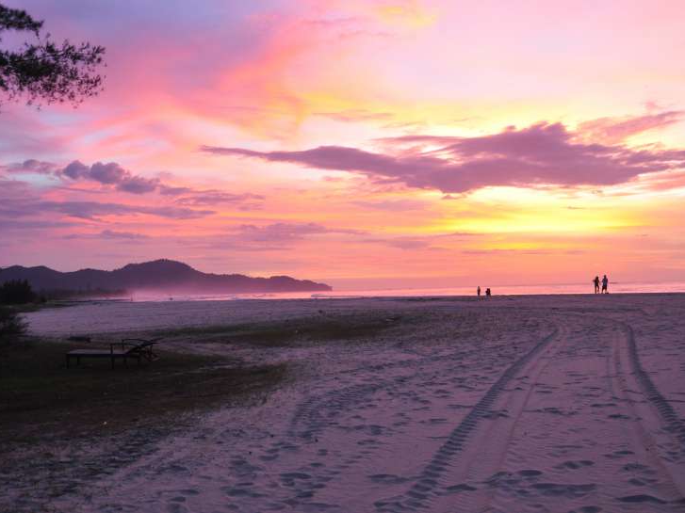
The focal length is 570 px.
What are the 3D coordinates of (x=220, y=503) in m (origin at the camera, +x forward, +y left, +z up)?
(6.21, 1.31, -2.67)

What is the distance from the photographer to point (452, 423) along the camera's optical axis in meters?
9.02

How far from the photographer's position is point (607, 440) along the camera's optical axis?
25.1 feet

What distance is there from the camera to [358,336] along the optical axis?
988 inches

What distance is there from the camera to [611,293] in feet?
195

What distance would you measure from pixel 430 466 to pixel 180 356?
15.2 meters

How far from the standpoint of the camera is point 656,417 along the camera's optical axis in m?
8.51

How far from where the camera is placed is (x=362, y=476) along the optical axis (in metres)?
6.89

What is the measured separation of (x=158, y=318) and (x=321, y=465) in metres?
38.0

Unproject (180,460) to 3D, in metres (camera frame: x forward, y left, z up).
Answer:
(7.94, 2.23, -2.82)

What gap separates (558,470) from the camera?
21.8ft

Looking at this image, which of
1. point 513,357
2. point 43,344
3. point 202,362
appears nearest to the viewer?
point 513,357

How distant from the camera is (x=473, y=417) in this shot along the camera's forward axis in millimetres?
9241

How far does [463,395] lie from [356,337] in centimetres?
1389

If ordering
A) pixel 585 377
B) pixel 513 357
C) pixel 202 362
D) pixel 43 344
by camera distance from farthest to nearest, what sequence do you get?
pixel 43 344 > pixel 202 362 > pixel 513 357 > pixel 585 377

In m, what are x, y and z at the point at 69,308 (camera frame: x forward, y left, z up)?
(68.30, 32.26, -6.12)

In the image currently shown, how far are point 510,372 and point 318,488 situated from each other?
798 cm

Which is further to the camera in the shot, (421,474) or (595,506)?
(421,474)

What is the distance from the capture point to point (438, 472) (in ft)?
22.4

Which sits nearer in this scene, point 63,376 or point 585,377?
point 585,377

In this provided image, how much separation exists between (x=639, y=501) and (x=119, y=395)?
11416 millimetres

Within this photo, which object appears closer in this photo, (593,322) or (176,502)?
(176,502)

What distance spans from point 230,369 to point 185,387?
2.92 meters
